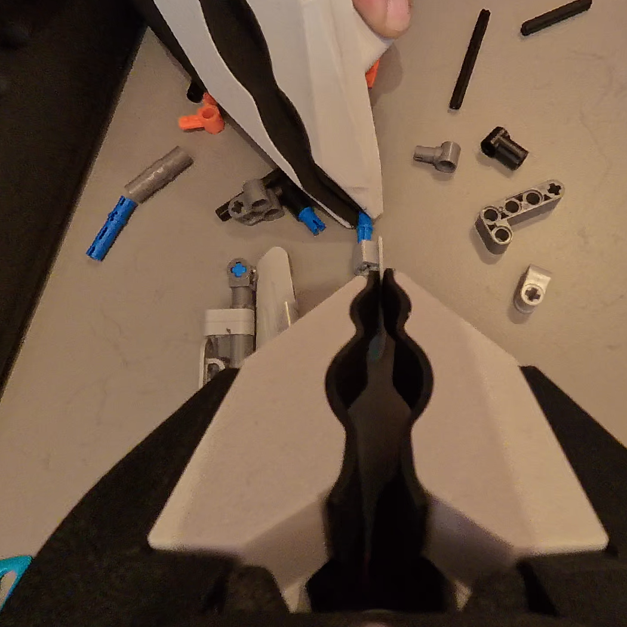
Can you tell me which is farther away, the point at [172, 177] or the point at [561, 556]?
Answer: the point at [172, 177]
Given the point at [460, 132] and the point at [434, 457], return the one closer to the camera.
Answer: the point at [434, 457]
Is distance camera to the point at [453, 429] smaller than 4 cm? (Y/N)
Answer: N
